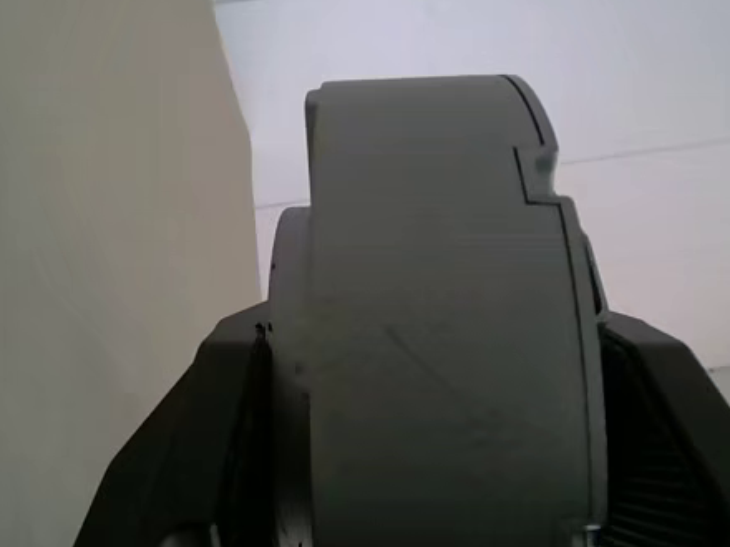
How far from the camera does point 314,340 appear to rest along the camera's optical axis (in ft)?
0.23

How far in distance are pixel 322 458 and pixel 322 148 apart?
0.129 feet

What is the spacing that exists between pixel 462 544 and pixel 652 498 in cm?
2.1

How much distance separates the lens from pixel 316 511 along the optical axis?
0.220 feet

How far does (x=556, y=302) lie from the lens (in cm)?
7.4

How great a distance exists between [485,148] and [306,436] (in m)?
0.04

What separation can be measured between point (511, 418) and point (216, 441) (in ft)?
0.10

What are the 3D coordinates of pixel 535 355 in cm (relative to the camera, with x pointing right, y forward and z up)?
(1.8, 7.2, -0.9)

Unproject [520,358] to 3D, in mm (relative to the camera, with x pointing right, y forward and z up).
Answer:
(17, 71, -9)

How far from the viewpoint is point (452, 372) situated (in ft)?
0.23

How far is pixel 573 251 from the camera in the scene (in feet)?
0.25

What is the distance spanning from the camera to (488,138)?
86mm

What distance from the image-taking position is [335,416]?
69 millimetres

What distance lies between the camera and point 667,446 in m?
0.07

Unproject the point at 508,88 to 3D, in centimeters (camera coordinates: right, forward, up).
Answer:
(2.0, 9.2, 2.6)

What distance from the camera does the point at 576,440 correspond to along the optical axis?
69 mm

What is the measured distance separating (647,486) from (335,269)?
4.1 centimetres

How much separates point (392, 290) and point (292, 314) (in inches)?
0.55
